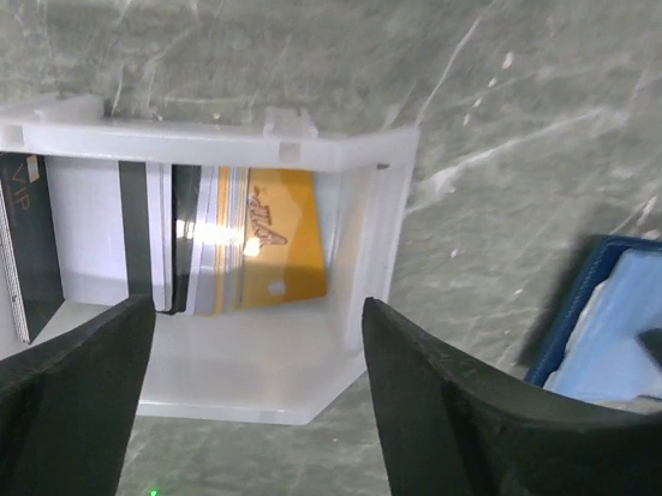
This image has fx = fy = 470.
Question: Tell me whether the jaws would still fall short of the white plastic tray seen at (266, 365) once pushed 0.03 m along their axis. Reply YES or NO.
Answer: NO

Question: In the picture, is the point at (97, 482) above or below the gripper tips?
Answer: below

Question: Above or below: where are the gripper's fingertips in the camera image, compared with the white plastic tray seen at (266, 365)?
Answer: above

